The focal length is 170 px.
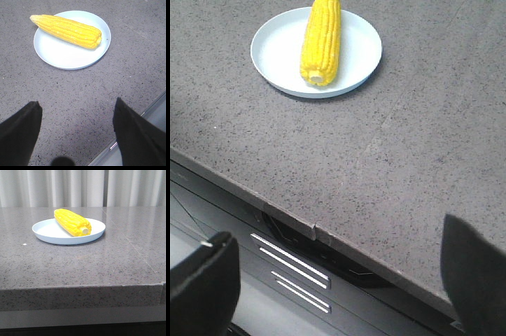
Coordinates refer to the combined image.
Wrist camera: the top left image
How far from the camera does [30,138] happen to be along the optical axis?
101mm

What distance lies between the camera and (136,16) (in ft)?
1.470

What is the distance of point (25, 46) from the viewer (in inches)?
16.34

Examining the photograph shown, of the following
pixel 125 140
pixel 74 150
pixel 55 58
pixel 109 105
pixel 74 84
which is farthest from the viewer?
pixel 55 58

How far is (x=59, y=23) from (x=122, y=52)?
0.159 m

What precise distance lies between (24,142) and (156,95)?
30.2 cm

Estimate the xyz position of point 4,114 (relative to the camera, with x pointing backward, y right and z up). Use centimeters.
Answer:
(-33.2, -15.3, -6.1)

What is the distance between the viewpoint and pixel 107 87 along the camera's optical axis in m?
0.351

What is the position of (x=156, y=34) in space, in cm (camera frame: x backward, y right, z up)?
(-41.4, 17.8, 11.9)

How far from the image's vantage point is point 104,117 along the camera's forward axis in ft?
1.053

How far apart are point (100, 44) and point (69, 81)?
0.118 meters

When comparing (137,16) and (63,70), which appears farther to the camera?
(137,16)

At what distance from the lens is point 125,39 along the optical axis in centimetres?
41.1

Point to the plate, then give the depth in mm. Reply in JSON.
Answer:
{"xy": [67, 55], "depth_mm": 390}

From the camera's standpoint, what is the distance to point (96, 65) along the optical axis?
14.88 inches

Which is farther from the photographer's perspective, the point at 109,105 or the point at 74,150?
the point at 109,105

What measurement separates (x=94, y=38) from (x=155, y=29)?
0.170 m

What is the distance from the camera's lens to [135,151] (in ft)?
0.295
